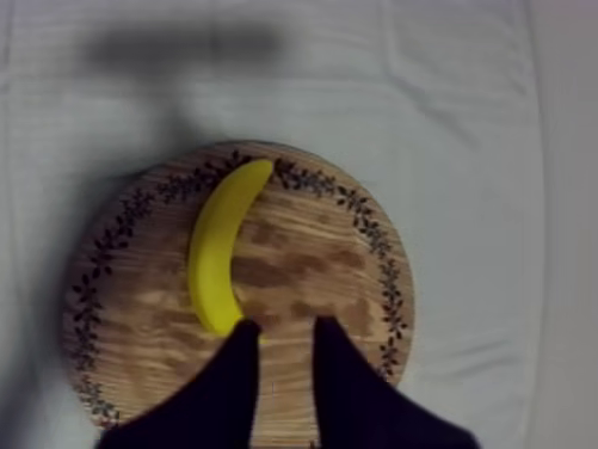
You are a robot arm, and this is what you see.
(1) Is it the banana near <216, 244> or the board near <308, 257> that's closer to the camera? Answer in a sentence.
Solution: Depth-wise, of the banana near <216, 244> and the board near <308, 257>, the nearer is the banana.
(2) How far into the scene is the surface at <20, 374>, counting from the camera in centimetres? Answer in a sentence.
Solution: The surface at <20, 374> has a depth from the camera of 30.9 centimetres.
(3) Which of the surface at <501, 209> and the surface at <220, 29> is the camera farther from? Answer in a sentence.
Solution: As for the surface at <501, 209> and the surface at <220, 29>, the farther away is the surface at <501, 209>.
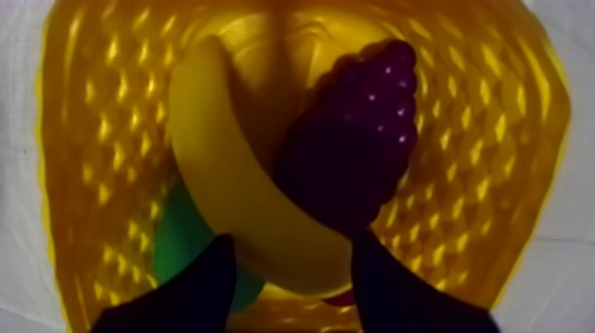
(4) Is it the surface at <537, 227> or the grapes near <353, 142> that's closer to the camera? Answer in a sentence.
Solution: Depth-wise, of the surface at <537, 227> and the grapes near <353, 142>, the nearer is the grapes near <353, 142>.
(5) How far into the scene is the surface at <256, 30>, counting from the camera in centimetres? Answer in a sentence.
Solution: The surface at <256, 30> has a depth from the camera of 16.4 centimetres.
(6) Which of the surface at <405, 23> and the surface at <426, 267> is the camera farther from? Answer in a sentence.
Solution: As for the surface at <405, 23> and the surface at <426, 267>, the farther away is the surface at <426, 267>.
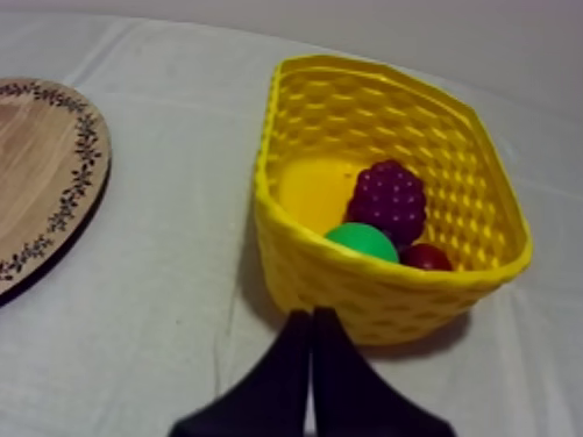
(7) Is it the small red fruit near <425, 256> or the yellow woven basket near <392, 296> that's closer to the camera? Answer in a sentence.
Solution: Depth-wise, of the small red fruit near <425, 256> and the yellow woven basket near <392, 296>, the nearer is the yellow woven basket.
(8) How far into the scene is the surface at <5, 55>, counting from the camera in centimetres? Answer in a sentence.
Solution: The surface at <5, 55> has a depth from the camera of 46.3 centimetres.
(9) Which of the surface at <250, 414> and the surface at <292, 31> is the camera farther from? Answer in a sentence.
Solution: As for the surface at <250, 414> and the surface at <292, 31>, the farther away is the surface at <292, 31>.
